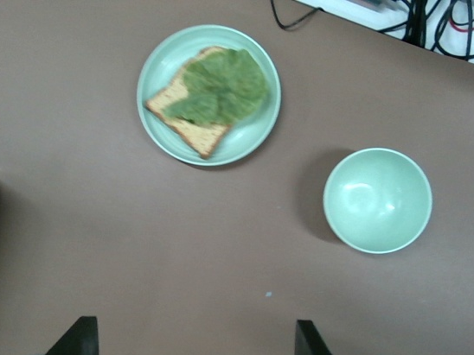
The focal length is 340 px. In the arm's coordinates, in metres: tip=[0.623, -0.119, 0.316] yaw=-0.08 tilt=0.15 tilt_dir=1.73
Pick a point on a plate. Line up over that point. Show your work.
Plate: pixel (183, 45)
Spot straight below the gripper: (219, 266)
Offset right in the image ≈ -0.045 m
Offset up in the image ≈ 0.319 m
Image right, in the arm's axes = (cos(yaw), sin(yaw)) = (cos(-0.08), sin(-0.08)) = (0.997, -0.080)
Image up, in the arm's axes = (-sin(yaw), cos(yaw)) = (0.080, 0.997)
Move = offset right × image right + offset up × image up = -0.045 × (0.997, -0.080) + 0.319 × (0.080, 0.997) = (-0.019, 0.322) m
Goal = tip + move = (0.623, -0.119) + (-0.019, 0.322) = (0.604, 0.203) m
Distance to move = √((-0.019)² + 0.322²) = 0.323 m
Lined up before moving (within 0.02 m)? 0.323 ≥ 0.02, so no
